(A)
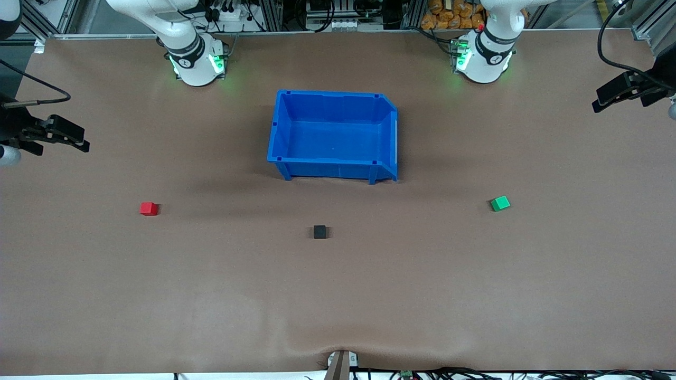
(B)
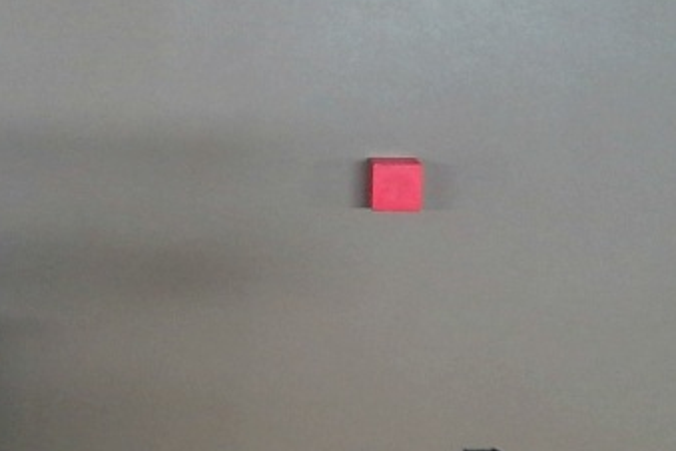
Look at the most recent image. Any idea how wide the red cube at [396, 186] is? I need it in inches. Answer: 1.6 in
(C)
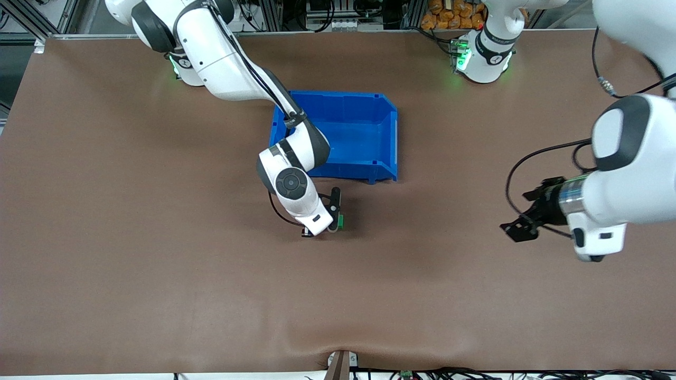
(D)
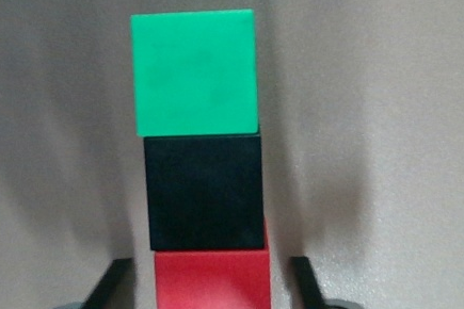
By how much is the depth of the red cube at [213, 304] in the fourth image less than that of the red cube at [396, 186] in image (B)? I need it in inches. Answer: 17.2 in
